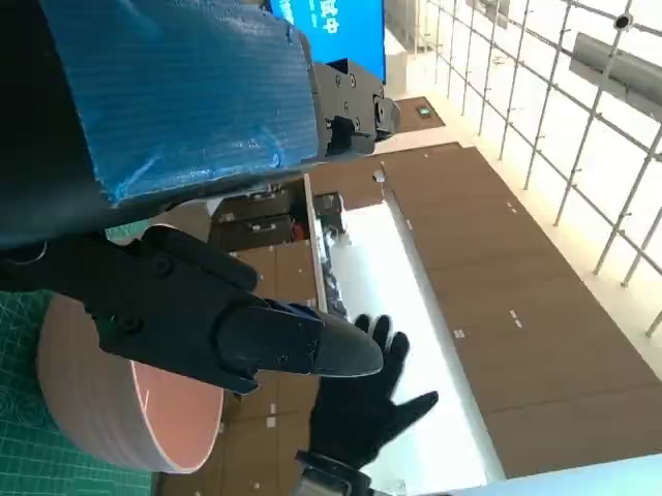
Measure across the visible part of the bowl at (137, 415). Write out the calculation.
True span ≈ 16.4 cm
Opposite edges: (39, 350), (208, 454)
Apparent span = sqrt((208 - 39)^2 + (454 - 350)^2) = 198 px
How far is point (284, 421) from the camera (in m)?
2.027
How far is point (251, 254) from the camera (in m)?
2.901
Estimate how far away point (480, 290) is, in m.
2.520
